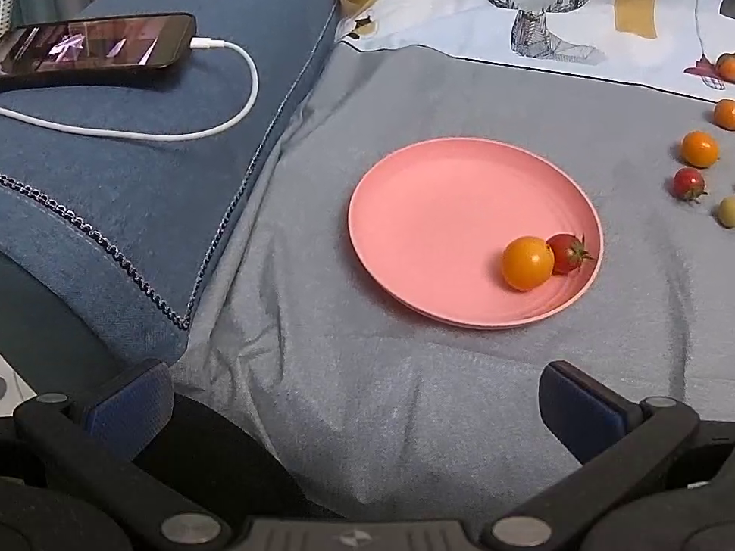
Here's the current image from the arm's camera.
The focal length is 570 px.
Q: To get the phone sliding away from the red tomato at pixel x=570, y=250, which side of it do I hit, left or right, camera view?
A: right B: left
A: A
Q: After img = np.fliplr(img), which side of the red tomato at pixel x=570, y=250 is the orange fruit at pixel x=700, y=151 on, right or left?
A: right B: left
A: B
